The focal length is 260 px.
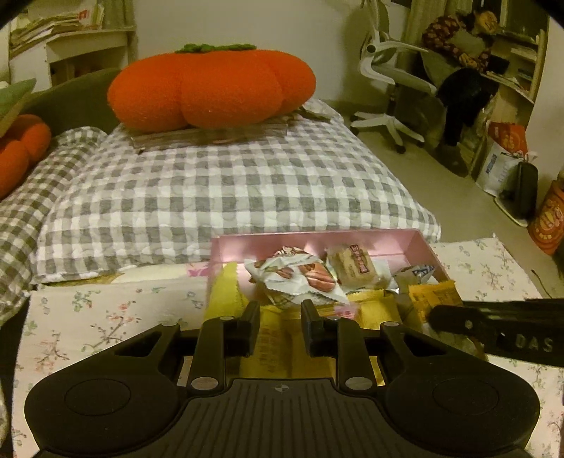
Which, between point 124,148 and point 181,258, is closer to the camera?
point 181,258

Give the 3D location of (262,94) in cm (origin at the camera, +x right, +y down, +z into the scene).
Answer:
(-2.7, -19.8, 30.9)

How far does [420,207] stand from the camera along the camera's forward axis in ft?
1.22

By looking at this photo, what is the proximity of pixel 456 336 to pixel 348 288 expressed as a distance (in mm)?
130

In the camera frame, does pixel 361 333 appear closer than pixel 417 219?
Yes

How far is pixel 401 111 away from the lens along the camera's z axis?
1.54m

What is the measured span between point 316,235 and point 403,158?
142.2 cm

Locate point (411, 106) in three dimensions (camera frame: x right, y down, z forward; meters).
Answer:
(0.898, -0.959, 1.494)

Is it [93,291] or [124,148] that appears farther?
[124,148]

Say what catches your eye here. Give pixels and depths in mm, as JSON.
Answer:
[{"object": "grey checked cushion", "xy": [229, 190], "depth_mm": 298}, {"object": "pink box", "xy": [317, 238], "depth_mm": 298}, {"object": "floral cloth", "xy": [88, 317], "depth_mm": 225}, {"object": "gold packet", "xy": [279, 349], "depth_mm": 188}, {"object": "white office chair", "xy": [388, 81], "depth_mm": 1233}, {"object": "big orange pumpkin plush", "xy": [212, 88], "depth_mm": 285}]

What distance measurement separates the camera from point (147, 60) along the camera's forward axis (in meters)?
0.32

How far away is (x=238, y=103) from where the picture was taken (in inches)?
11.88

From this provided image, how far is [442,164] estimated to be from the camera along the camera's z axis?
143.9 centimetres

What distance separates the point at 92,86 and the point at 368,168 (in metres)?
0.62

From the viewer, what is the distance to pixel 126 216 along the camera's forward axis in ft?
0.86

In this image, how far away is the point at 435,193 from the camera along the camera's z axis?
1.18 m

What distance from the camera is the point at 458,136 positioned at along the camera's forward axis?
1.37 metres

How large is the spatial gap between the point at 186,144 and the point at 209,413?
1.285 ft
